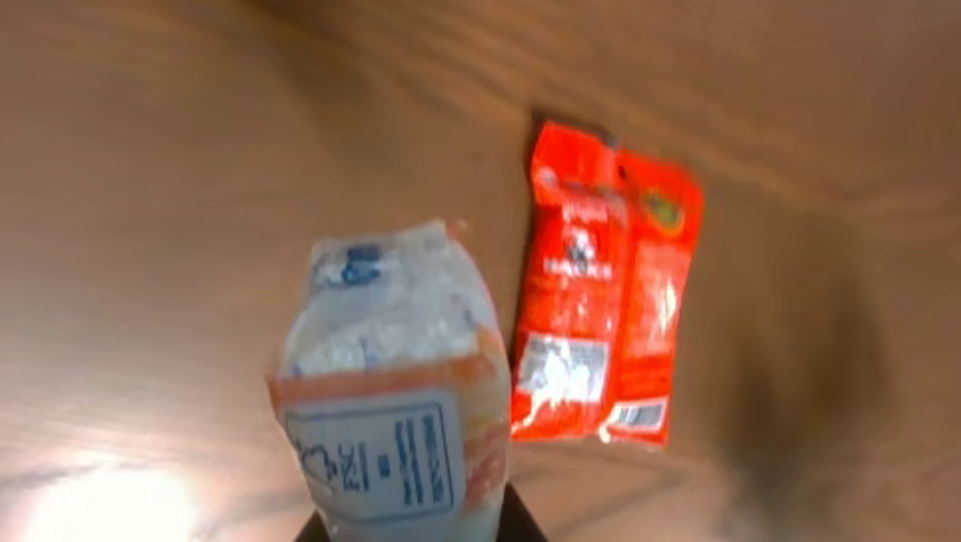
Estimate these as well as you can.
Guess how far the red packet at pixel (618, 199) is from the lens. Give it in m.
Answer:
0.331 meters
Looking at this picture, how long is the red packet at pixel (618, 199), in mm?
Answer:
152 millimeters
